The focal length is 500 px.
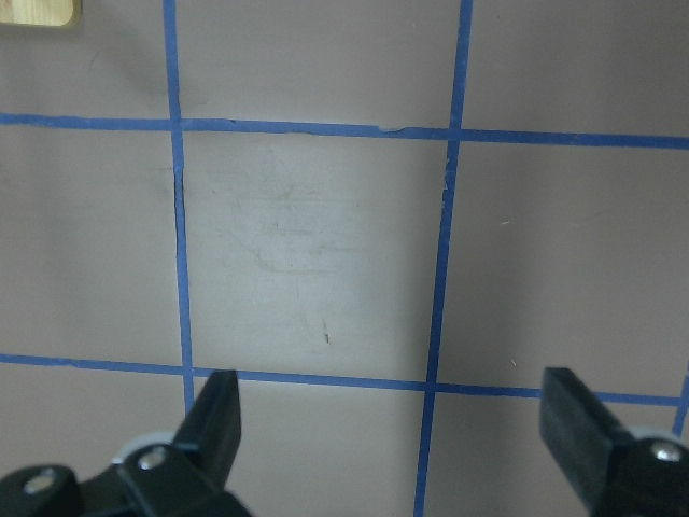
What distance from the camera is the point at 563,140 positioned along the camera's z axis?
42.1 centimetres

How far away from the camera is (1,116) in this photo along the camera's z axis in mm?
444

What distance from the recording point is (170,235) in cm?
46.3

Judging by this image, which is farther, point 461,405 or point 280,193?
point 461,405

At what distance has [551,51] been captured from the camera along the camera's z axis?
0.40 metres

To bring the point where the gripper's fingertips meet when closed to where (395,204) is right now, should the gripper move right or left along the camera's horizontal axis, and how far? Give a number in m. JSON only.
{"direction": "right", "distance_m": 0.026}

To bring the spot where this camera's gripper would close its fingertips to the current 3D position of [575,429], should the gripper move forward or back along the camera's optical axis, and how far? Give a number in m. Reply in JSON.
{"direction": "back", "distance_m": 0.038}

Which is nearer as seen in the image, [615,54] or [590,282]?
[615,54]

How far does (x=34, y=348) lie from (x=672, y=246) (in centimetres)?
60.9

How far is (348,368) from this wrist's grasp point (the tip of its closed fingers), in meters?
0.34

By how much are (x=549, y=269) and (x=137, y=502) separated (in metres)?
0.42

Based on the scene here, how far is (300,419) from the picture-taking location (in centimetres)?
50.5

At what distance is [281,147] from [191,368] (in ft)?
0.78

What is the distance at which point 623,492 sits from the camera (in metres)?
0.08

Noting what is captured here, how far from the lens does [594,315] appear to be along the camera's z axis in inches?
18.06

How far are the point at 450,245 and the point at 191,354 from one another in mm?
271

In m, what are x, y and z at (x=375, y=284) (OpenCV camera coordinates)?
(0.020, 0.026, 0.464)

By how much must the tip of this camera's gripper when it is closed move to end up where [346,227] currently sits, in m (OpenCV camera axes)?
(-0.018, -0.065, 0.293)

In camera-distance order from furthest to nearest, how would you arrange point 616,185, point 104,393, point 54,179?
point 104,393, point 54,179, point 616,185

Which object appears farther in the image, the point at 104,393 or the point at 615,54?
the point at 104,393

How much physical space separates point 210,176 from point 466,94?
231 mm

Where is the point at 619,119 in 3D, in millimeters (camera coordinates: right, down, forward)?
(219, -113, 414)

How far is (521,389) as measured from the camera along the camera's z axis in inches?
18.99

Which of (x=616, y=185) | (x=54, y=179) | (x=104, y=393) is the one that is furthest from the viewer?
(x=104, y=393)

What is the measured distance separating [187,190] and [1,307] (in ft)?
0.75

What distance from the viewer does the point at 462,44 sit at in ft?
1.33

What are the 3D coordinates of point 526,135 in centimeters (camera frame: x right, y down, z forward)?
(14.5, -10.2, 42.1)
